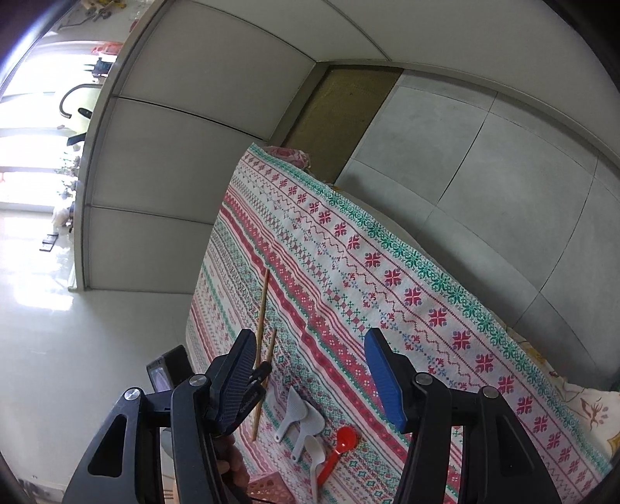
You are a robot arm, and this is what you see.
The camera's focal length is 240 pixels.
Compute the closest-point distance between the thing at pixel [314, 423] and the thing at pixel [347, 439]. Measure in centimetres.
2.6 cm

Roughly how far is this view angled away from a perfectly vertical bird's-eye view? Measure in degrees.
46 deg

